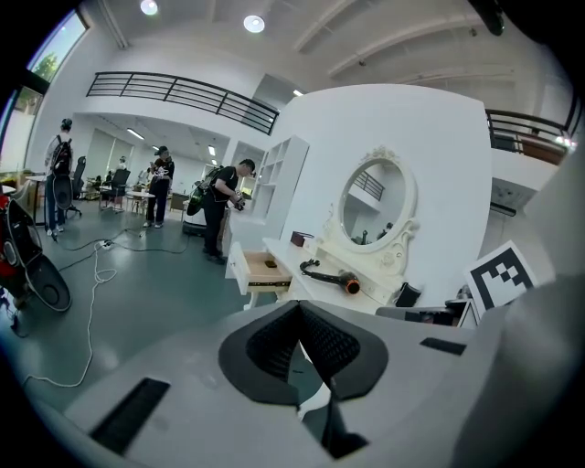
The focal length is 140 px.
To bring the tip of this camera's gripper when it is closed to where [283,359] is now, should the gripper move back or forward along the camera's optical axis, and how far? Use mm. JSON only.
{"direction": "back", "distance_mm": 28}

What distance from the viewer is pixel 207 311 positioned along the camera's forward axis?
1013mm

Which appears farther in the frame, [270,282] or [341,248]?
[341,248]

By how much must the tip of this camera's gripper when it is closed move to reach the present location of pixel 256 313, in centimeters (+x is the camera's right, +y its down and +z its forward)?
(-3.4, 0.0, -2.6)

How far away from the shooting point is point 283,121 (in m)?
2.69

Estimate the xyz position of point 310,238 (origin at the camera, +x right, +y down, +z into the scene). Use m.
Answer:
(0.123, 0.032, 1.116)

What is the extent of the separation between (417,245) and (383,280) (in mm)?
250

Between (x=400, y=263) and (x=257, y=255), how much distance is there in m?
0.84

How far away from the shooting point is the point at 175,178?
3391mm

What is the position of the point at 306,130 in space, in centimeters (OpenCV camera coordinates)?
(16.4, -149.3, 170.3)

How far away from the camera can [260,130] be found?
3125mm

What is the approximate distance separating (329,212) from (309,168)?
2.330 feet

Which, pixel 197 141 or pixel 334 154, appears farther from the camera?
pixel 197 141

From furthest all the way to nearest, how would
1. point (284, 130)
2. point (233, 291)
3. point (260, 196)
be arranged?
point (284, 130) > point (260, 196) > point (233, 291)

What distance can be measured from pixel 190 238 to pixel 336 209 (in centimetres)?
266.6

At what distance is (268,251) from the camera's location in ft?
3.27

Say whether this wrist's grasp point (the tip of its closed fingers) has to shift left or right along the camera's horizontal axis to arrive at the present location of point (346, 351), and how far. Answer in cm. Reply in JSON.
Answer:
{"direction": "right", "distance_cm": 1.9}

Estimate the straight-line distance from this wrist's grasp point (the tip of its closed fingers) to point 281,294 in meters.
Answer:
0.69

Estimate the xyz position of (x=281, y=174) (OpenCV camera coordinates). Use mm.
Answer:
(-153, -701, 1527)

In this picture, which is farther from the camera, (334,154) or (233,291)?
(233,291)

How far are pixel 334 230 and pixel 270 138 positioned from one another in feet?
11.76

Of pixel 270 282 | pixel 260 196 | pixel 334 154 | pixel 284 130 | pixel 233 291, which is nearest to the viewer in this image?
pixel 270 282

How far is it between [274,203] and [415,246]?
140.6 centimetres

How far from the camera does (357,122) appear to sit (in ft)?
3.16

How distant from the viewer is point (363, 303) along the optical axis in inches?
20.07

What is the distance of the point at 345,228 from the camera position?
949 millimetres

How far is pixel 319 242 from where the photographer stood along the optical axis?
3.409ft
